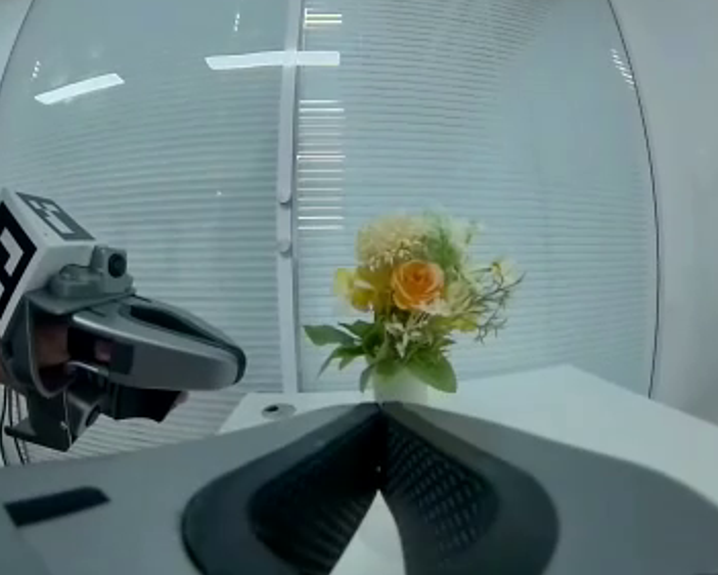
depth to pixel column 631, row 91: 66.3 cm
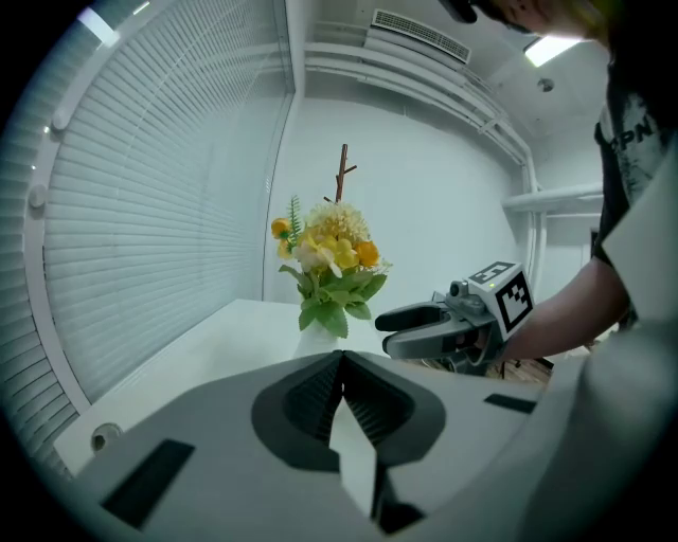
depth to pixel column 377, row 181: 123.7 cm
